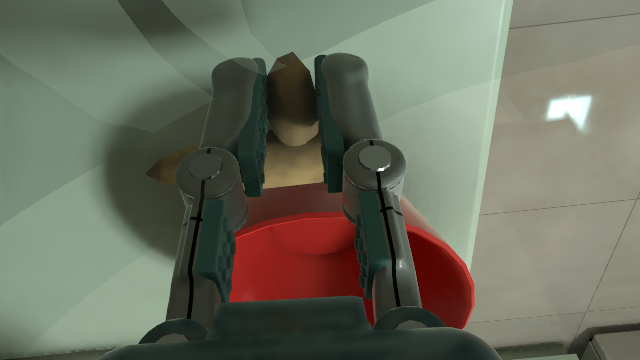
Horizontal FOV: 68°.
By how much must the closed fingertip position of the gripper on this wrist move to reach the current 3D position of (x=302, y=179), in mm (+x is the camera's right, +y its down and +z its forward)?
(2, 18, 14)

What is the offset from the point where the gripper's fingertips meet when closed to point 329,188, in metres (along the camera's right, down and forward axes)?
(0.009, 0.020, -0.010)

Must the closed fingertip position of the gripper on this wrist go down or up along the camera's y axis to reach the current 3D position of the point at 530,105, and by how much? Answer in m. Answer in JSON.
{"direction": "up", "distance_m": 0.173}

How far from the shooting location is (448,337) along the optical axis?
0.199 ft

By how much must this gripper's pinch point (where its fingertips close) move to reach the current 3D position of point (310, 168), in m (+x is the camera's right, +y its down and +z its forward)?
(0.004, 0.015, 0.011)

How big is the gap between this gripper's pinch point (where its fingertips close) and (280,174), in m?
0.02

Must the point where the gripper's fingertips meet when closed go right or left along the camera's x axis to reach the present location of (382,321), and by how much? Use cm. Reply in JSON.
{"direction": "right", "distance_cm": 1.7}

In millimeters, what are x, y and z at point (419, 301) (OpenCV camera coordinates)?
(17, 21, 81)

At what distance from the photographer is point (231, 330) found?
0.06 meters

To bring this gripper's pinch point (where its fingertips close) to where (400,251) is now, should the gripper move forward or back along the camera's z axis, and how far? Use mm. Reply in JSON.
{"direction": "back", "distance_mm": 36}

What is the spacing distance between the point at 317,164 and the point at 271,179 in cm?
1.4

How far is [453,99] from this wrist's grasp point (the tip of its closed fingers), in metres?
0.10

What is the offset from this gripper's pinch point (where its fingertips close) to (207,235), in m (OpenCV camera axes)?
(-0.013, 0.028, -0.033)

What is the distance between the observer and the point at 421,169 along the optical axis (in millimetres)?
221

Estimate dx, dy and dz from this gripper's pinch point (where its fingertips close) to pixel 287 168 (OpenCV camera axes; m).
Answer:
(-0.002, 0.015, 0.010)

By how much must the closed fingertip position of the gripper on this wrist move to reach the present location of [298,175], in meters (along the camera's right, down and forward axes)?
(0.001, 0.017, 0.013)

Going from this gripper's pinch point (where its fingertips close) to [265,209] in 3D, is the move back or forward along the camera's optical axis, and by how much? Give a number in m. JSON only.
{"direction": "forward", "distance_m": 0.044}

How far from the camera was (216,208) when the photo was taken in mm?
90
